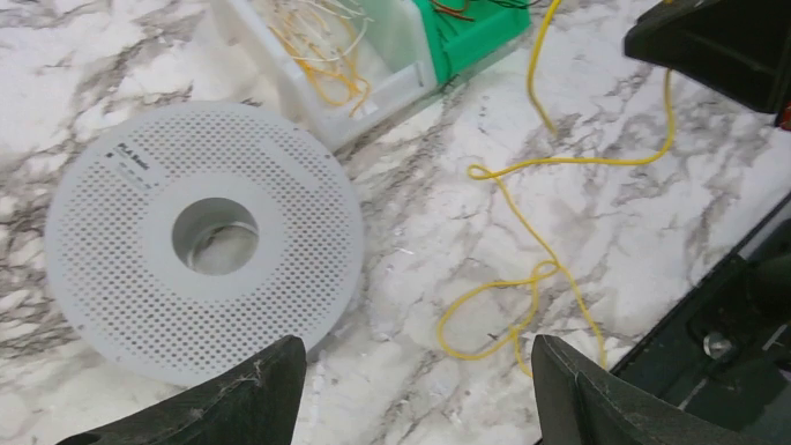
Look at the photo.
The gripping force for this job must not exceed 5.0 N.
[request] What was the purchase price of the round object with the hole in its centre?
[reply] The photo cannot show what the round object cost.
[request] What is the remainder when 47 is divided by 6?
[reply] The remainder is 5, since 6 multiplied by 7 is 42.
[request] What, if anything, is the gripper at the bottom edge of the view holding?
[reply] Nothing visible between its fingers.
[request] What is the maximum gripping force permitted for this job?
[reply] 5.0 N.
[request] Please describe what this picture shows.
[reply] A round, light grey perforated object with a central hole lies on a marble-patterned surface beside a white and green container of thin cords, with loose yellow cord to the right and dark gripper parts at the edges.
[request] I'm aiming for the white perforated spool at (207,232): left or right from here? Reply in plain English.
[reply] Pretty sure it's left.
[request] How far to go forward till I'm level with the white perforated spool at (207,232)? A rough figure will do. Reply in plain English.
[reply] About 20cm.
